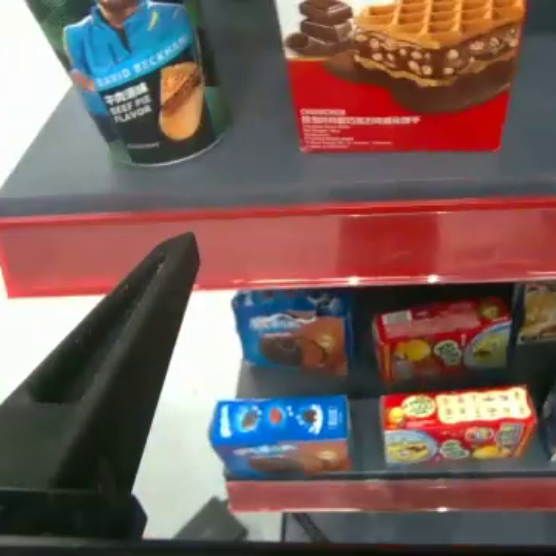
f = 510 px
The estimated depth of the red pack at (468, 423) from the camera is 474 mm.
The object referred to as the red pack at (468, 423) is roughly 142 mm long.
